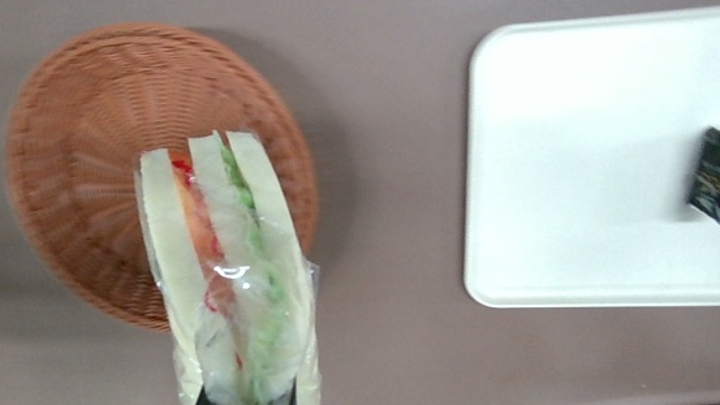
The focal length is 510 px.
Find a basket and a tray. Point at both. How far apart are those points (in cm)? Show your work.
Basket: at (126, 89), depth ≈ 46.9 cm
Tray: at (593, 111), depth ≈ 43.4 cm
Difference across the image ≈ 41.6 cm
Depth difference = 46.9 − 43.4 = 3.5 cm
Straight-line distance = √(difference across the image² + depth difference²) = √(41.6² + 3.5²) = 41.7 cm
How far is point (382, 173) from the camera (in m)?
0.481
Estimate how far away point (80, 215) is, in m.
0.524
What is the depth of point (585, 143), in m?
0.445
